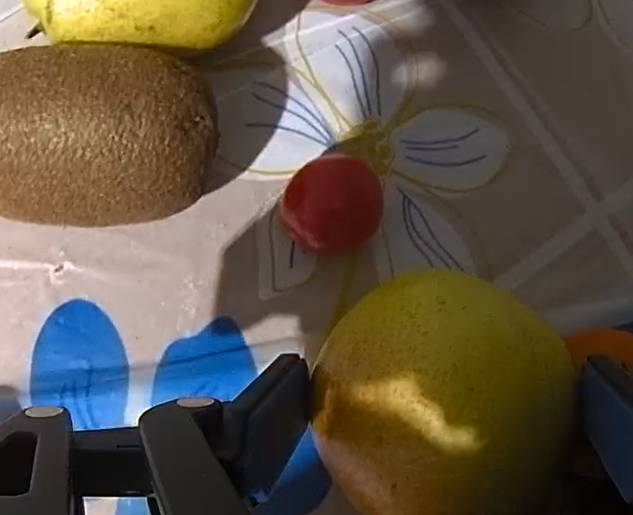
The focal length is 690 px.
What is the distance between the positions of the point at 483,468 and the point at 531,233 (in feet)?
0.356

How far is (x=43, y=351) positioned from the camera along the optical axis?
0.170 meters

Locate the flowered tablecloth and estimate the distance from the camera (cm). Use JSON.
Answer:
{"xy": [578, 166], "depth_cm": 21.7}

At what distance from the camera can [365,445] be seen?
0.408 ft

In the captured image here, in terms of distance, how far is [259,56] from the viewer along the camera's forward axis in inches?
7.94

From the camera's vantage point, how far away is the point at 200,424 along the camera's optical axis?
0.333 feet

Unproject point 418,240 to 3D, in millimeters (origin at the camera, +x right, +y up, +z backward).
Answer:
(29, 5, -199)

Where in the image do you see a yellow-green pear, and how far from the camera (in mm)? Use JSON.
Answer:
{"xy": [443, 409], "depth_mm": 118}

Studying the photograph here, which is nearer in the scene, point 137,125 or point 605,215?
point 137,125

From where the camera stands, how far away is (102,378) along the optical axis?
0.564 feet

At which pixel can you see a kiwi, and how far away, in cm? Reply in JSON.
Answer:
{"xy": [78, 136], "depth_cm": 14.4}

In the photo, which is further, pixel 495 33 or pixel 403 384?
pixel 495 33

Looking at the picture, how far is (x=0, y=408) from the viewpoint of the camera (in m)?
0.164

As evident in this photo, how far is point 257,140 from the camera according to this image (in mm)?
195

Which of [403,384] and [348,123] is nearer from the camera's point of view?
[403,384]

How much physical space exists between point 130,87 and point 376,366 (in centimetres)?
8.1

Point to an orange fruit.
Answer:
(624,349)

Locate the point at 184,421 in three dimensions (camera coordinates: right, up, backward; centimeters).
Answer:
(-2.0, -2.4, -9.9)

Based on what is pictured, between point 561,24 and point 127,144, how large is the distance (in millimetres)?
166

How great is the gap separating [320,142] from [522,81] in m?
0.075

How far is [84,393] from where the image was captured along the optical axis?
170 millimetres
